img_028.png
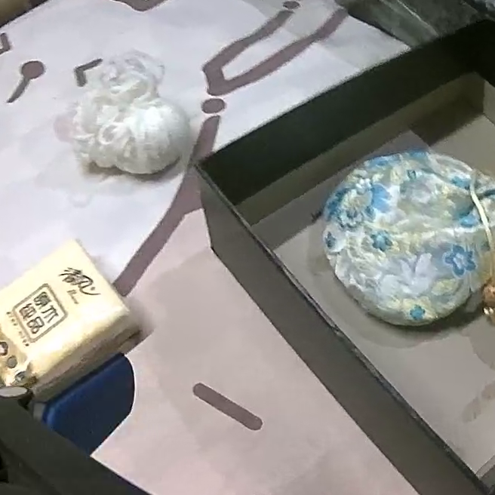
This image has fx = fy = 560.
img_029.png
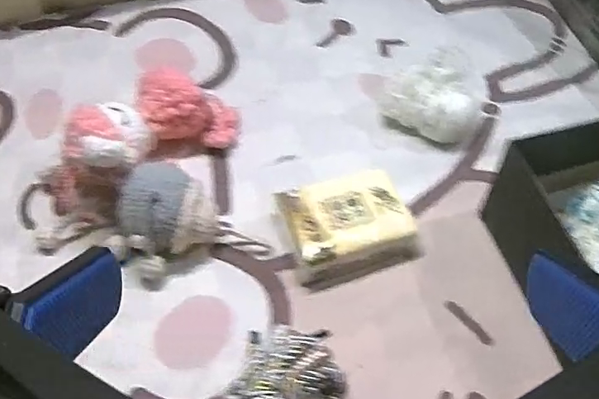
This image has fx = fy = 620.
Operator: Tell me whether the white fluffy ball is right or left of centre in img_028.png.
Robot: left
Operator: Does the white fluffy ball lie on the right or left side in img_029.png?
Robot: right
